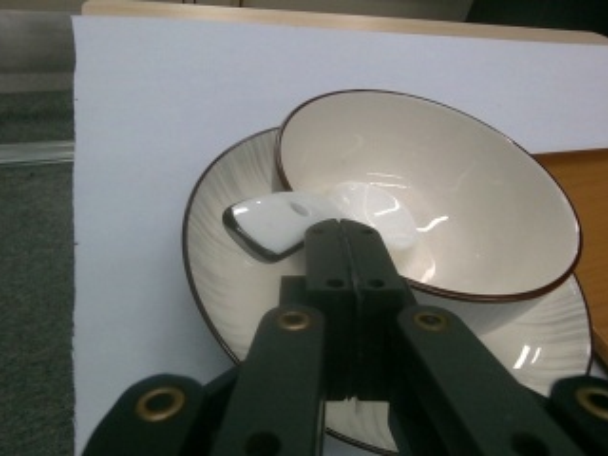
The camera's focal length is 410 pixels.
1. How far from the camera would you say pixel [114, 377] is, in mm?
153 millimetres
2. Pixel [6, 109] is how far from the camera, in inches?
46.9 inches
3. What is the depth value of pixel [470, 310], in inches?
4.8 inches
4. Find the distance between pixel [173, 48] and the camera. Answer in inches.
12.7 inches
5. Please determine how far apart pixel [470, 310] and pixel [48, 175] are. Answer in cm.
119.7 centimetres
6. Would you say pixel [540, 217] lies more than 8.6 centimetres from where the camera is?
yes
